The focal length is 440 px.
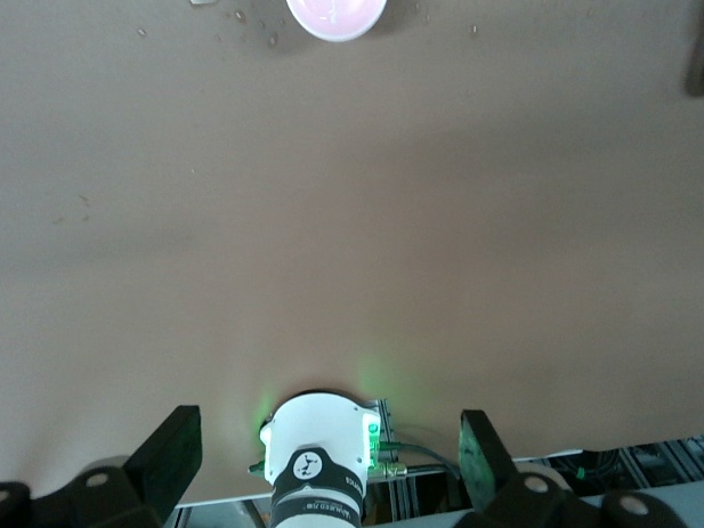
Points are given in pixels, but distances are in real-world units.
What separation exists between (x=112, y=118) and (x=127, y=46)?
7.2 cm

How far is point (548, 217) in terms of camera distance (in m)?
0.516

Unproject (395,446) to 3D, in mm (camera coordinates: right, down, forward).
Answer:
(70, 294, 707)

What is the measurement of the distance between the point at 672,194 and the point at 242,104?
0.493 m

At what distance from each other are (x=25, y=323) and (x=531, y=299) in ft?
2.166

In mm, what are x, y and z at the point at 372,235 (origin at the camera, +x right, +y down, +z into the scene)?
(24, -33, 522)

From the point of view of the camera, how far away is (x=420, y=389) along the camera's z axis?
0.662 meters

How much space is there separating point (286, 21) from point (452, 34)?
0.154 meters

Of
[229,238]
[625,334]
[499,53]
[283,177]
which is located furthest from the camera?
[625,334]

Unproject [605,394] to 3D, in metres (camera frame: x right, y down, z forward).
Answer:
(0.398, 0.204, 0.681)

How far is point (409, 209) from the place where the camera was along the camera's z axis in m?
0.506

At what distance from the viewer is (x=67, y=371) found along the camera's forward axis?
621mm

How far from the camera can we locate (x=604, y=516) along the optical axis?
9.5cm

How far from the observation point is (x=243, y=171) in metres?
0.477

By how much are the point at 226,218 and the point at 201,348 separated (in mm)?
206

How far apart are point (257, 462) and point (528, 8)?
0.739 meters

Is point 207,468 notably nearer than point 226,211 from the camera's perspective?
No

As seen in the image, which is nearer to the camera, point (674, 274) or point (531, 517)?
point (531, 517)

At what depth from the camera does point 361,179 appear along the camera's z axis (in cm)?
48.5

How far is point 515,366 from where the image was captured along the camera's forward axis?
0.643 meters

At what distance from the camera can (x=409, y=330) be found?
60.0cm

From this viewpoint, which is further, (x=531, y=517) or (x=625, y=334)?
(x=625, y=334)

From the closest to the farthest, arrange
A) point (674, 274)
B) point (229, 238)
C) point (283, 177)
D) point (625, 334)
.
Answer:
point (283, 177) → point (229, 238) → point (674, 274) → point (625, 334)
